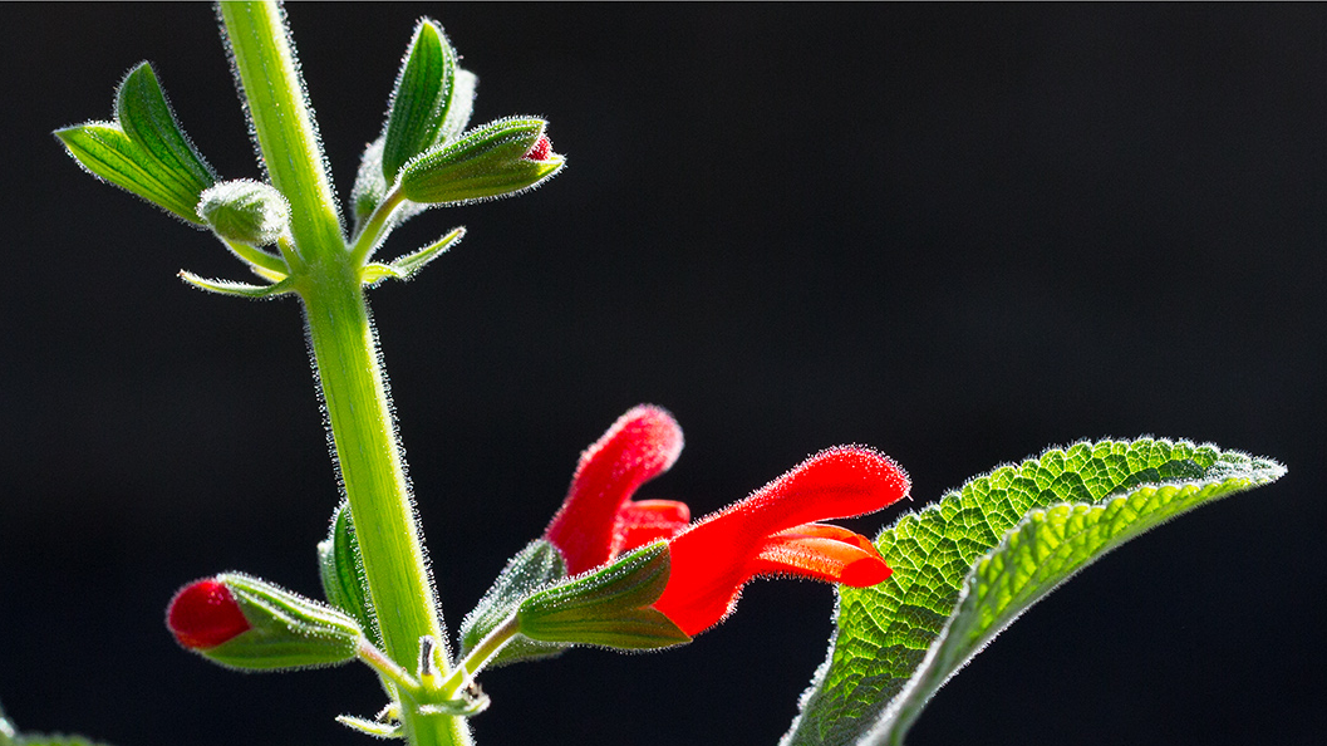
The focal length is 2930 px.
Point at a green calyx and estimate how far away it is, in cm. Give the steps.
Pixel: (605, 605)
Opposite edges: (515, 623), (668, 583)
Apparent size = sqrt((668 - 515)^2 + (623 - 583)^2) = 158 px
Actual size ≈ 1.2 cm
Distance = focal length * actual size / apparent size = 2930 * 1.2 / 158 = 22.3 cm
